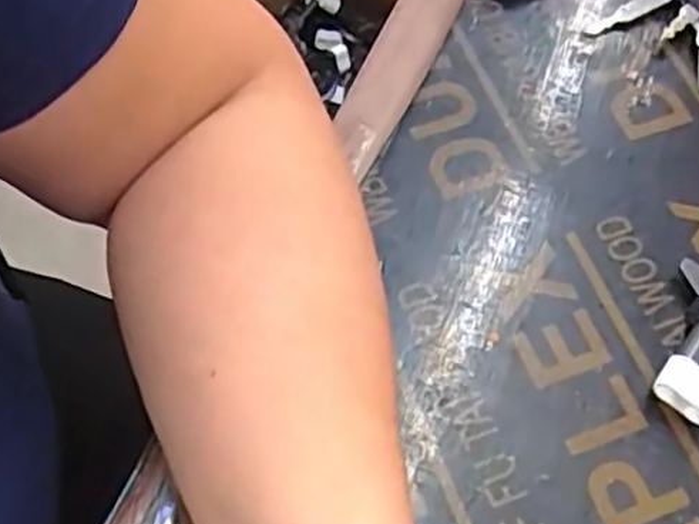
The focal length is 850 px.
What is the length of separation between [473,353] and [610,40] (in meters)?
0.188

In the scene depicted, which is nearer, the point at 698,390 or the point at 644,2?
the point at 698,390

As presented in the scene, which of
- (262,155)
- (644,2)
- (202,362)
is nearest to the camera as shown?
(202,362)

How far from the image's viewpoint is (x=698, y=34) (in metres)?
0.433

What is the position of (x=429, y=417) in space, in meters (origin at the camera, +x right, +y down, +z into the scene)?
(0.033, 0.064, 0.353)

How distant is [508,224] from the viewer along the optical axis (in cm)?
38.7

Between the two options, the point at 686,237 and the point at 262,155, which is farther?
the point at 686,237

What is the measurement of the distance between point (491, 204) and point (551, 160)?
0.039 metres

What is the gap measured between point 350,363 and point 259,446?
0.138ft

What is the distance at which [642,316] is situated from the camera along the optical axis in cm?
37.5

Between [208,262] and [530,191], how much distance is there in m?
0.169

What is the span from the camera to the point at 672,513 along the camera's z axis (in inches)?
13.41

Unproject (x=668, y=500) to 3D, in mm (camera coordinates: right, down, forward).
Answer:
(126, 94, 342)

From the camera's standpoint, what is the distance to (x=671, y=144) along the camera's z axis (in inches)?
16.42

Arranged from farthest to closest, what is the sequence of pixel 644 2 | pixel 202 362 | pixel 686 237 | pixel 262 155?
pixel 644 2
pixel 686 237
pixel 262 155
pixel 202 362

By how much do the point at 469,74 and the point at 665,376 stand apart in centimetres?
17.3

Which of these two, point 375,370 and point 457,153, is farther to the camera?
point 457,153

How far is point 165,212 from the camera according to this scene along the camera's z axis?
1.023ft

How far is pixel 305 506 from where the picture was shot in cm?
26.4

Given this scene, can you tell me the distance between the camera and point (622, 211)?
15.62 inches

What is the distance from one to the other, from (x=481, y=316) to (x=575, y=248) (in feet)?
0.182

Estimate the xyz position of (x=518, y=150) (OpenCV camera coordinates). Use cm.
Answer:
(8.1, -5.3, 40.8)

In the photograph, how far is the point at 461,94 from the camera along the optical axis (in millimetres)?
419
